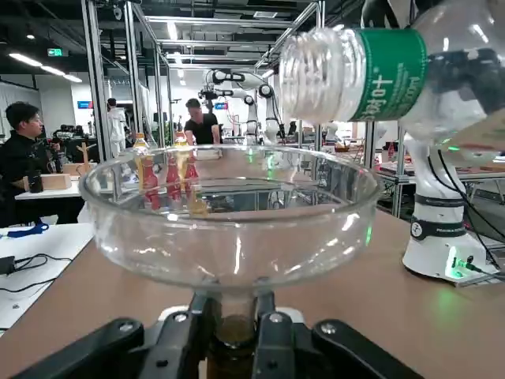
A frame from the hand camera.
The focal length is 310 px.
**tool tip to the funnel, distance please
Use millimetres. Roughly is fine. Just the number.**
70

